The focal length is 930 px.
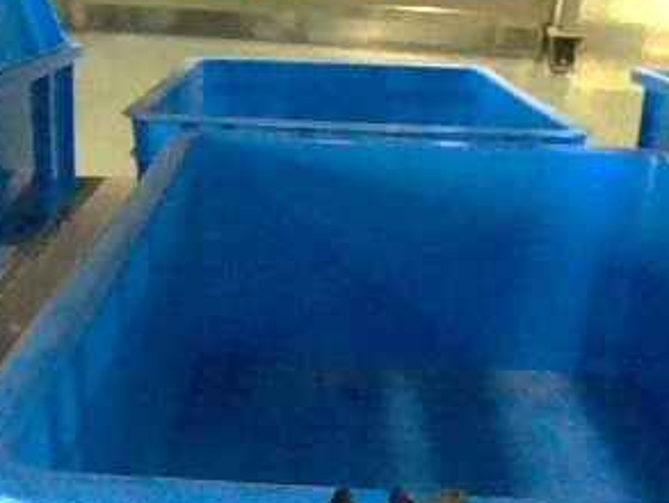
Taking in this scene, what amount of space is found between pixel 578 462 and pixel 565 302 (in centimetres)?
12.4

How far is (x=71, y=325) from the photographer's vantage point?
278 mm

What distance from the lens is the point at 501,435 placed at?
557 millimetres

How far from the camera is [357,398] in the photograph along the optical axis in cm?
58.9

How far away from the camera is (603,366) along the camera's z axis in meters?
0.63

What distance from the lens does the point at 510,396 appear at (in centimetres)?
59.9

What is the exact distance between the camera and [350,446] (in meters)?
0.54

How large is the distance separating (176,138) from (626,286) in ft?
1.00

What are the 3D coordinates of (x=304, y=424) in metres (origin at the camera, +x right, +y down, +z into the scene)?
(-0.018, 0.105, 0.556)

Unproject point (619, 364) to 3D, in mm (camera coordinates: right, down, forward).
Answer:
(190, 77, 622)

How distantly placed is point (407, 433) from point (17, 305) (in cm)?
30.8

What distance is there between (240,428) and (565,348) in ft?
0.76

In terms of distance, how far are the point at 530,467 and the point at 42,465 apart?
1.176 ft

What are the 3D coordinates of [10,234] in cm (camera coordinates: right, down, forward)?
(-28.6, -1.5, 80.6)

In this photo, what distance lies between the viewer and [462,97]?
99.1 cm

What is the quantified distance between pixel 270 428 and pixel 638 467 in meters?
0.21

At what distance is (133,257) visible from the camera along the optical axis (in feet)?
1.20

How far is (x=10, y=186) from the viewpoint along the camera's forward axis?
32.05 inches
